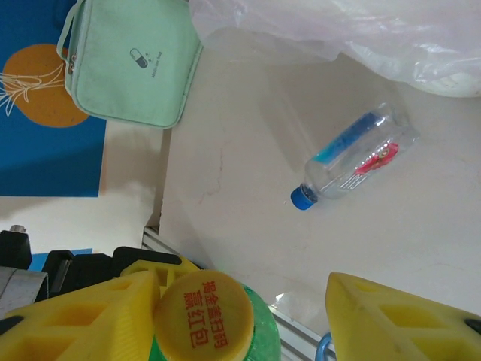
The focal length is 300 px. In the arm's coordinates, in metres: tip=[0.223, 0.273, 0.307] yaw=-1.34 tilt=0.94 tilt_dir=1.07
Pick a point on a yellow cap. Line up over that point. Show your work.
Yellow cap: at (204, 312)
Going straight down, the gripper lands at: (243, 286)
Offset right in the image ≈ -0.002 m
Offset up in the image ≈ -0.006 m
Image right, in the arm's axes = (cos(yaw), sin(yaw)) = (cos(-1.34), sin(-1.34)) = (0.229, -0.973)
Image up, in the arm's axes = (-sin(yaw), cos(yaw)) = (0.973, 0.229)
Move = offset right × image right + offset up × image up = -0.002 × (0.229, -0.973) + (-0.006) × (0.973, 0.229) = (-0.006, 0.001) m
Goal = tip + move = (0.223, 0.273) + (-0.006, 0.001) = (0.217, 0.274) m
Length of the move = √((-0.006)² + 0.001²) = 0.006 m
Lined up already (within 0.02 m)? 0.006 < 0.02, so yes
